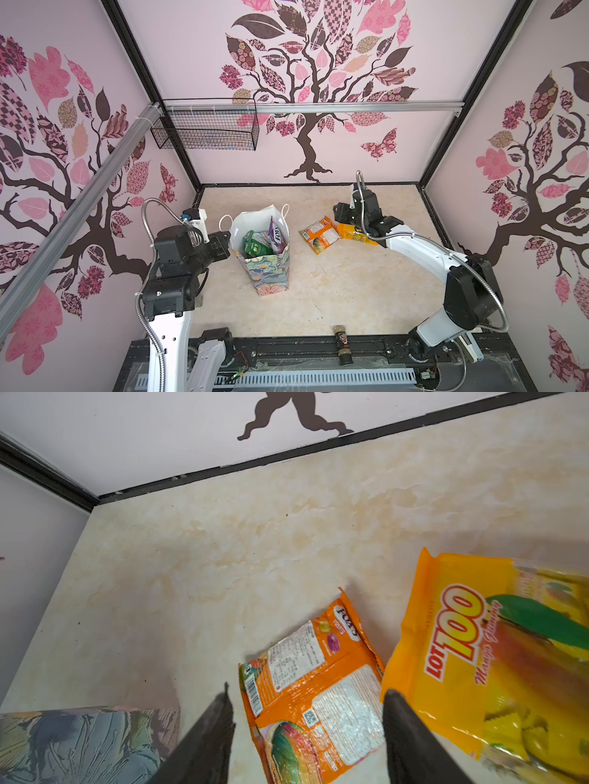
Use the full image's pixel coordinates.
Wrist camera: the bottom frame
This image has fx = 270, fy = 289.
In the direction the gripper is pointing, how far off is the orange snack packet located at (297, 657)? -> around 0.134 meters
